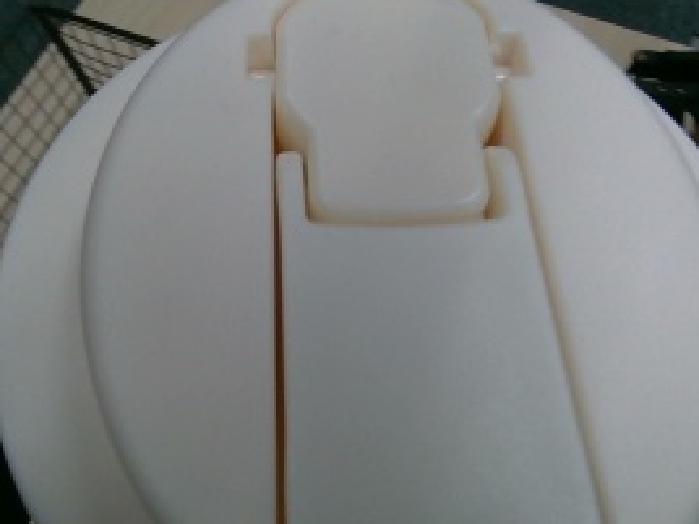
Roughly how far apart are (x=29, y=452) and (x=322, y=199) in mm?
44

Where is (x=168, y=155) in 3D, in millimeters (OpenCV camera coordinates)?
(-21, -13, 65)

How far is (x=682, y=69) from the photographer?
1.209 feet

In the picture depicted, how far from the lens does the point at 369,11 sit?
7.5cm

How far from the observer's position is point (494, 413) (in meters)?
0.056

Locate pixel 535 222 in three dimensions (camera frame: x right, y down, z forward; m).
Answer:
(0.021, -0.004, 0.065)

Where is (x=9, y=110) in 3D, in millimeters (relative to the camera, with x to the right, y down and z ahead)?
(-283, -126, 446)

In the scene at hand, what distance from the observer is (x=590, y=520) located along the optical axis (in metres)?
0.053

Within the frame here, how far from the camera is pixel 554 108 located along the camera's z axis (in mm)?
72

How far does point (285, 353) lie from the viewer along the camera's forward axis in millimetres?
57

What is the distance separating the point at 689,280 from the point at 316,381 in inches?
1.64

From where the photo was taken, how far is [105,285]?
0.059m

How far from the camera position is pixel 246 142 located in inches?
2.62

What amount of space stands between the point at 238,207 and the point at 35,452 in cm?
3.6

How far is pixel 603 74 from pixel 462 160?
0.98 inches

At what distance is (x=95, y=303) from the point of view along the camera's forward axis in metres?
0.058

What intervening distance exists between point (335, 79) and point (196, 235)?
0.026 metres
